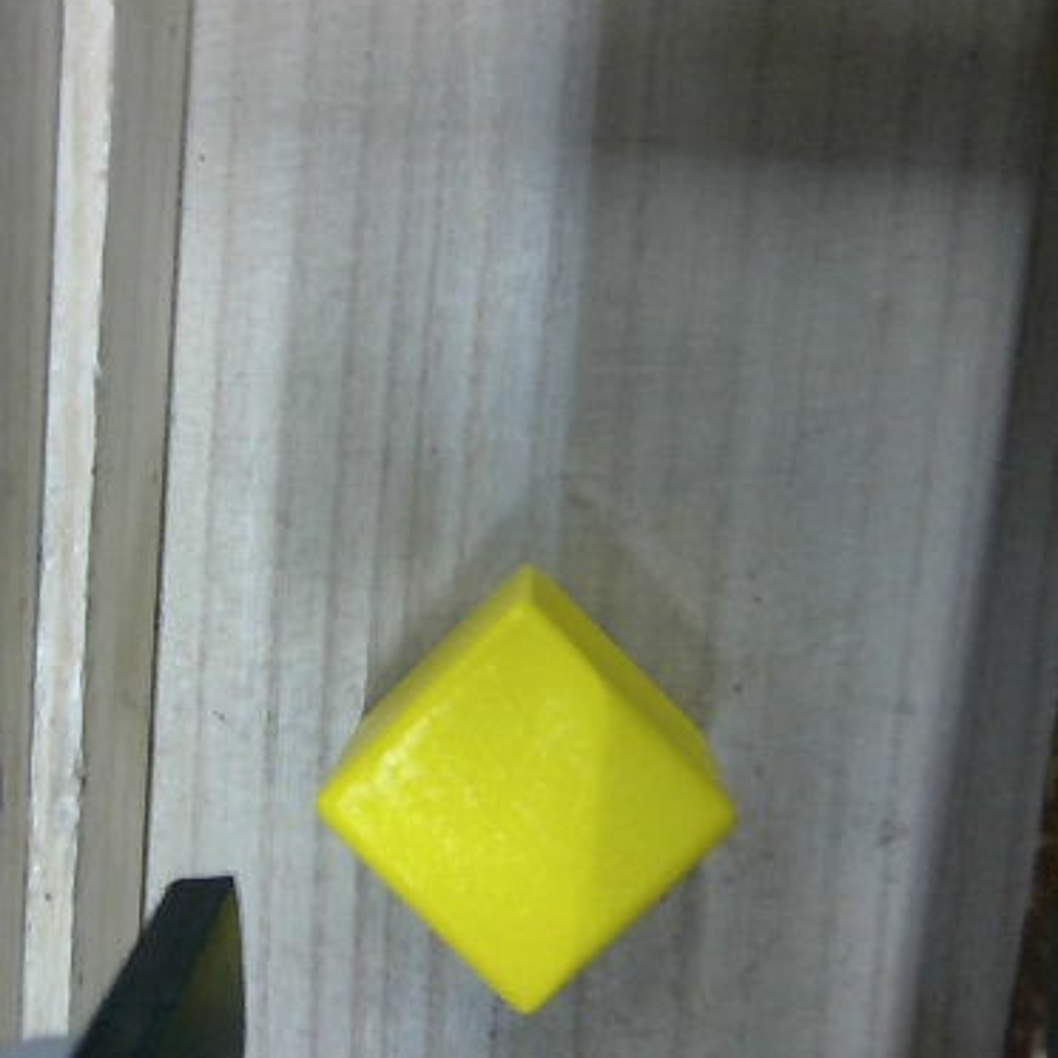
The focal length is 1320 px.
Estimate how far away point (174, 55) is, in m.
0.24
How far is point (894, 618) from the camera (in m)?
0.26
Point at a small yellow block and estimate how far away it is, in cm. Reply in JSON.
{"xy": [521, 789], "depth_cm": 21.1}
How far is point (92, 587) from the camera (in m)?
0.22
